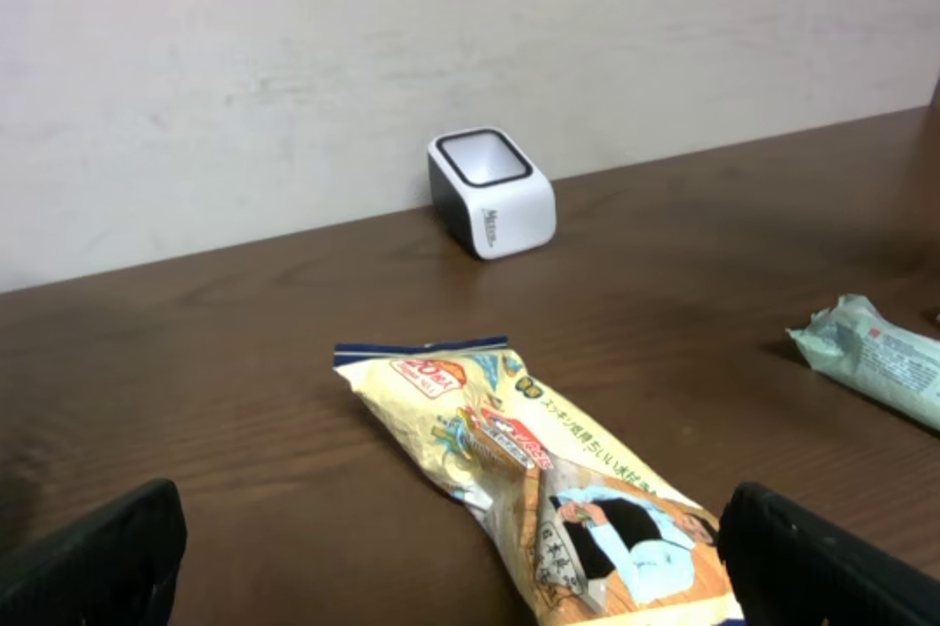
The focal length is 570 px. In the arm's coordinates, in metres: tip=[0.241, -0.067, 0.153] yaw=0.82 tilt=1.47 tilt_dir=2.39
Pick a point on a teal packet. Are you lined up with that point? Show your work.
Teal packet: pixel (928, 376)
Where the gripper would land, going straight down: below the image
Error right in the image: about 0.255 m
Error up in the image: about 0.177 m
Image right, in the arm's axes = (cos(yaw), sin(yaw)) = (cos(0.82), sin(0.82)) = (0.682, 0.731)
Image up, in the arm's axes = (-sin(yaw), cos(yaw)) = (-0.731, 0.682)
Move = error right * image right + error up * image up = 0.255 * (0.682, 0.731) + 0.177 * (-0.731, 0.682) = (0.045, 0.307) m
Goal = tip + move = (0.241, -0.067) + (0.045, 0.307) = (0.286, 0.240) m
Distance to move = sqrt(0.045^2 + 0.307^2) = 0.310 m
Lined up (within 0.02 m)? 0.310 >= 0.02, so no
